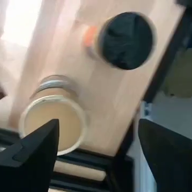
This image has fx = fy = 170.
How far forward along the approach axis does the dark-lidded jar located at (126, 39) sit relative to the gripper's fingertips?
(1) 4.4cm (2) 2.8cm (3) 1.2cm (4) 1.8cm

(1)

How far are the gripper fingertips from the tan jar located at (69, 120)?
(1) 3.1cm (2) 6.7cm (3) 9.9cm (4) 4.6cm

(4)

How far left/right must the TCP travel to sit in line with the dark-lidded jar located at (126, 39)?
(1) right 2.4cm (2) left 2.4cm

(1)

